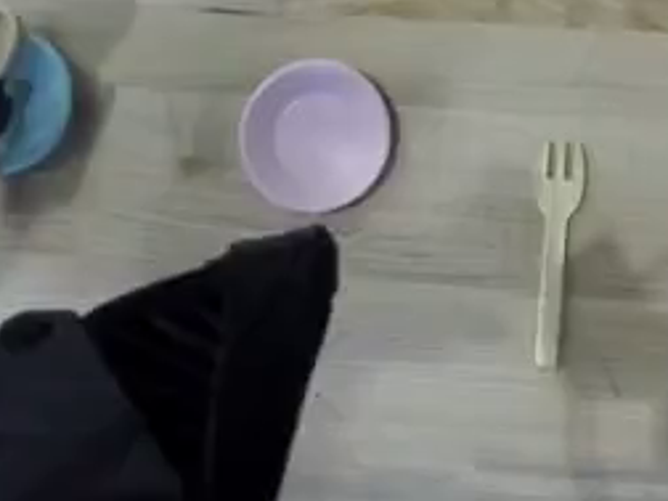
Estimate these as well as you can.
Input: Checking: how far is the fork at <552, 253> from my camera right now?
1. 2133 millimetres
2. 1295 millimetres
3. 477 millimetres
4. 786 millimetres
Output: 3
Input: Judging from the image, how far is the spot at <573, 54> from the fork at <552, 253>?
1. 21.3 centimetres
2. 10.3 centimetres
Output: 2
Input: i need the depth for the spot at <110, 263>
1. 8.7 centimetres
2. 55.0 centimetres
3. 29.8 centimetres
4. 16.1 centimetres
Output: 2
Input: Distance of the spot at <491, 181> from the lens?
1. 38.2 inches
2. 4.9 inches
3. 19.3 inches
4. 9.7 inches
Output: 3
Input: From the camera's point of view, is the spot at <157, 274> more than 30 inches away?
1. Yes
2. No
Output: 2
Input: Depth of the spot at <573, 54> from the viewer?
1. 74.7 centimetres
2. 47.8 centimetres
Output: 2
